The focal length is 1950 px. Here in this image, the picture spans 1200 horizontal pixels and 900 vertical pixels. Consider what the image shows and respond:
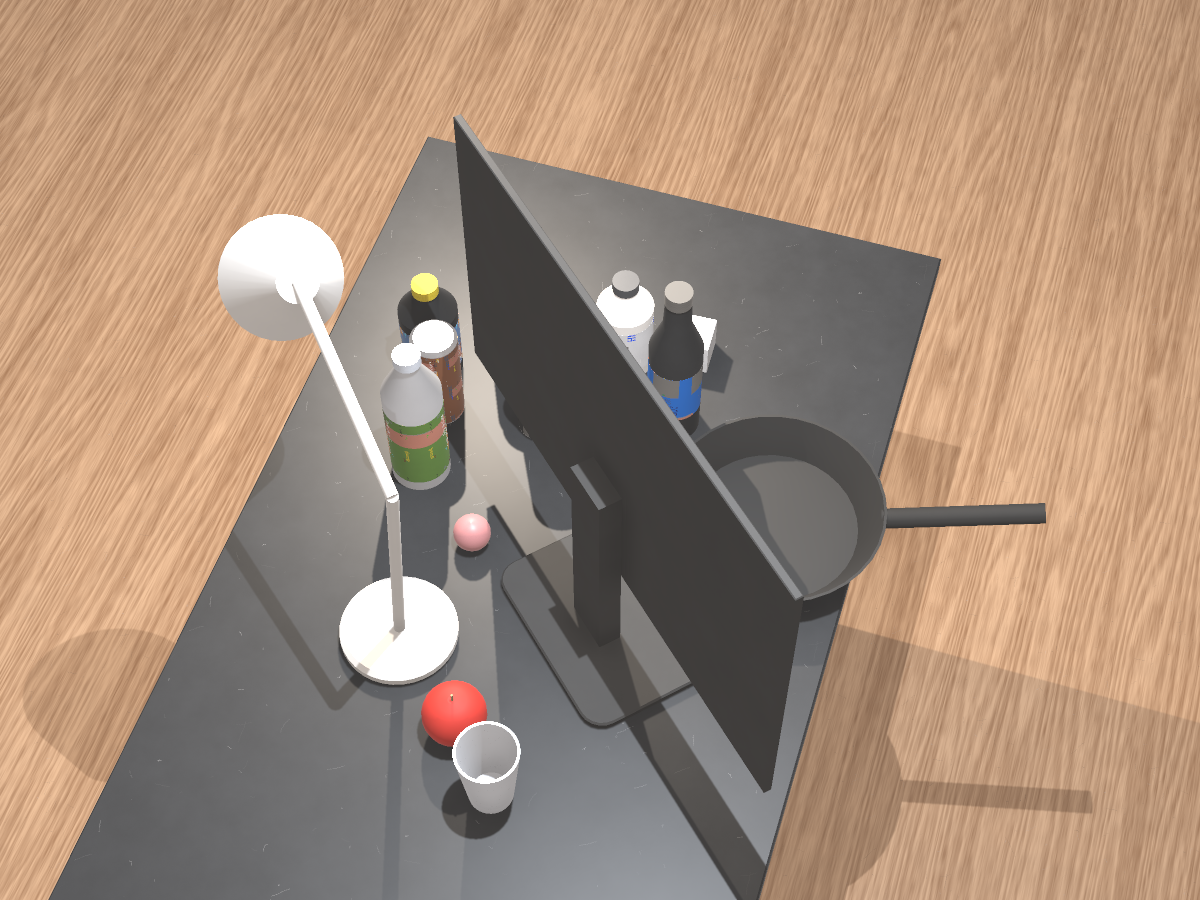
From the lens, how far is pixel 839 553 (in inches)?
83.24

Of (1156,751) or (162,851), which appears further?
(1156,751)

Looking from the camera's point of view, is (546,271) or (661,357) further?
(661,357)

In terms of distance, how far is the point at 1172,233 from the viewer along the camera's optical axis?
3.397m

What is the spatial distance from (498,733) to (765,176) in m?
1.783

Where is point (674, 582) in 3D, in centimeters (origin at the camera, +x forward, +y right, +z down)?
(179.2, 6.8, 12.2)

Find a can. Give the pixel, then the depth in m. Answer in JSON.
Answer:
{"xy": [442, 362], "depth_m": 2.115}

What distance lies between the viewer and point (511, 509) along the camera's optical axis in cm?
215.2

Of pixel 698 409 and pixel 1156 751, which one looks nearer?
pixel 698 409

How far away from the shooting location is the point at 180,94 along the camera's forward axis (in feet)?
11.772

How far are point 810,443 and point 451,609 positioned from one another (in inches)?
17.43

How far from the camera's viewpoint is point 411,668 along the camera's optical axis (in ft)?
6.633

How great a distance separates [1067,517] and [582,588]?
4.294 feet

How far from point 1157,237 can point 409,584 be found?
1835mm

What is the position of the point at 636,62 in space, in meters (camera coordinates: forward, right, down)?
(3.631, 0.068, -0.722)

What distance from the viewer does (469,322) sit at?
7.536ft

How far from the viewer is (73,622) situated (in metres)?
2.971

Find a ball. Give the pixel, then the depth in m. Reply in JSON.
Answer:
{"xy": [472, 532], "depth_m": 2.091}

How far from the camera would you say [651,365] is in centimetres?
211.1
